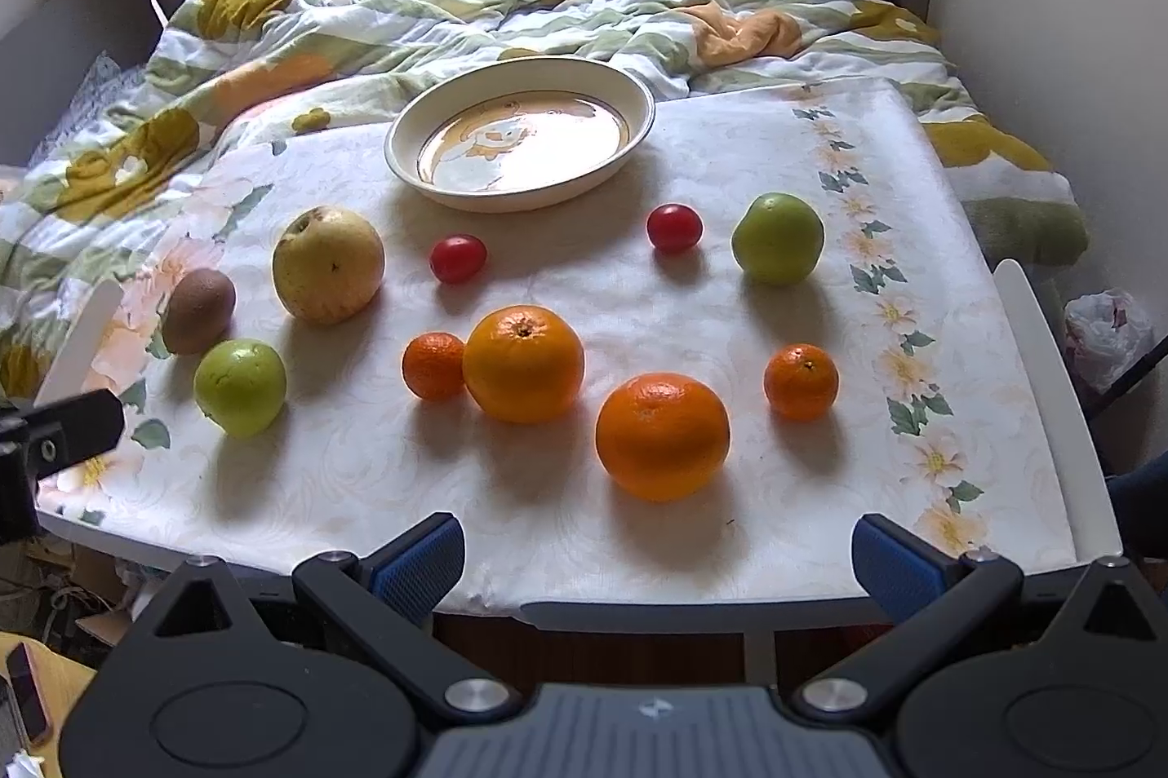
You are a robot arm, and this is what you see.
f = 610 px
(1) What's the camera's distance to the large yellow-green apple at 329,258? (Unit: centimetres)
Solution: 29.4
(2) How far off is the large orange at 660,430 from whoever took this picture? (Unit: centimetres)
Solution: 24.3
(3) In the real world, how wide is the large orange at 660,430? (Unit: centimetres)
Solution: 5.6
